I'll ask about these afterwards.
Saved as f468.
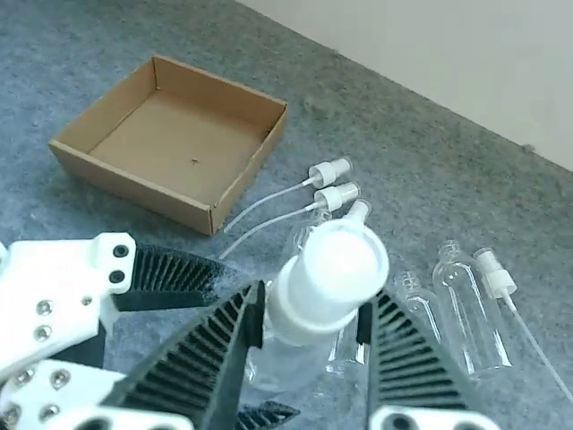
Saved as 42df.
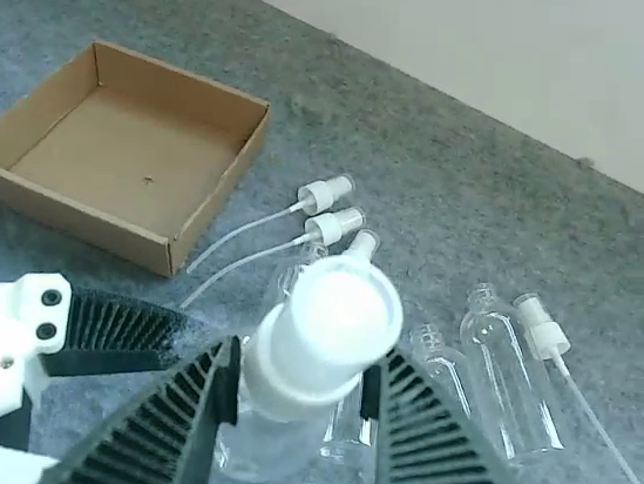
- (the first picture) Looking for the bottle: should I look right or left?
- Right.
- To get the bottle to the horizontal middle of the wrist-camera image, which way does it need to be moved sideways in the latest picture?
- Left.
